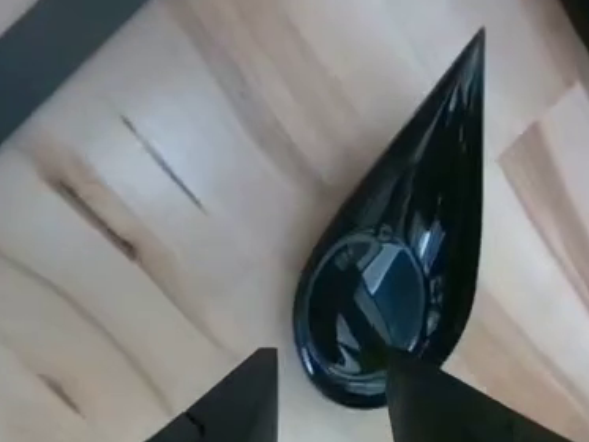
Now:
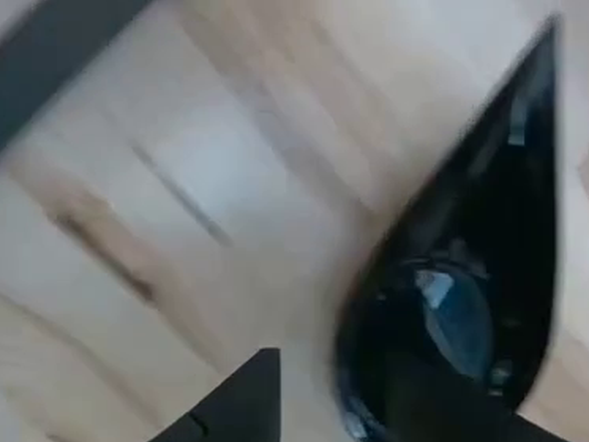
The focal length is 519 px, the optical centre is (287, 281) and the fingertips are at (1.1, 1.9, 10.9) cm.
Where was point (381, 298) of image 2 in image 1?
[337, 263]
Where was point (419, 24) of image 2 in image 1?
[373, 25]
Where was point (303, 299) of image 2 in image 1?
[270, 261]
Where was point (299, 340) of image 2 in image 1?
[265, 296]
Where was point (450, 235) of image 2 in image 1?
[394, 212]
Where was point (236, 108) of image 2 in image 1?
[216, 94]
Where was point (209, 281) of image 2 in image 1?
[188, 243]
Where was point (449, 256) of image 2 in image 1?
[392, 230]
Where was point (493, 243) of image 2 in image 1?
[430, 217]
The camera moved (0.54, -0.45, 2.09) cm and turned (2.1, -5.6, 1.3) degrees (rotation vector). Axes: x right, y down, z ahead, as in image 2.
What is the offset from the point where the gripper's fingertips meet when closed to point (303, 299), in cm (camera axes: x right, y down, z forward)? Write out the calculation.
In image 1: (270, 261)
Lens distortion: small
Without the rotation = (270, 261) rotated by (-2.1, 5.6, -1.3) degrees = (321, 280)
Disparity in y = 280 - 299 = -19 px
Pixels from centre = 280 - 281 = -1 px
Depth = (focal length * move down - pixels from centre * move ahead) / disparity = (519 * (-0.45) - (-1) * 2.09) / (-19) = (-233.55 - (-2.09)) / (-19) = -231.46 / (-19) = 12.2 cm
Right of the camera = (x - centre x) * depth / focal length = (303 - 287) * 12.2 / 519 = 0.4 cm
Down from the camera = (y - centre y) * depth / focal length = (299 - 281) * 12.2 / 519 = 0.4 cm
Offset = (right, down, depth) - fingertips = (0.4, 0.4, 12.2) - (1.1, 1.9, 10.9) = (-0.7, -1.5, 1.3) cm
Between the fingers? no
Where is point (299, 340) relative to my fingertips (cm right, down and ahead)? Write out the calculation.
In image 1: (265, 296)
Lens distortion: small
Without the rotation = (265, 296) rotated by (-2.1, 5.6, -1.3) degrees = (316, 315)
Disparity in y = 315 - 340 = -25 px
Pixels from centre = 315 - 281 = 34 px
Depth = (focal length * move down - pixels from centre * move ahead) / disparity = (519 * (-0.45) - 34 * 2.09) / (-25) = (-233.55 - 71.06) / (-25) = -304.61 / (-25) = 12.2 cm
Right of the camera = (x - centre x) * depth / focal length = (299 - 287) * 12.2 / 519 = 0.3 cm
Down from the camera = (y - centre y) * depth / focal length = (340 - 281) * 12.2 / 519 = 1.4 cm
Offset = (right, down, depth) - fingertips = (0.3, 1.4, 12.2) - (1.1, 1.9, 10.9) = (-0.8, -0.5, 1.3) cm
Between the fingers? maybe
